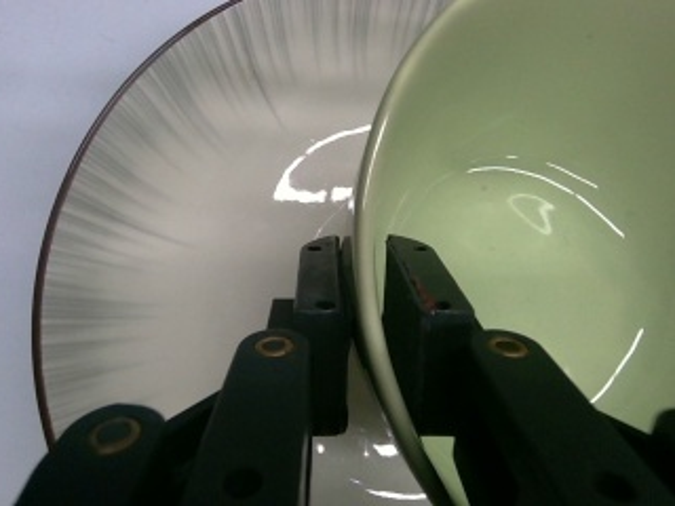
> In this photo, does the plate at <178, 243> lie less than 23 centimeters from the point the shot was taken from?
yes
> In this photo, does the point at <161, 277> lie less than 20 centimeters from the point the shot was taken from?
yes
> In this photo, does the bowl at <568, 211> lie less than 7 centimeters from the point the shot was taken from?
no
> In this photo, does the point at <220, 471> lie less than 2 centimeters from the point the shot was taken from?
no
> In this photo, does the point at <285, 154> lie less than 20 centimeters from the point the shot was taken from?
yes
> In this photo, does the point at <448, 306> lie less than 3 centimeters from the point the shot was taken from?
no
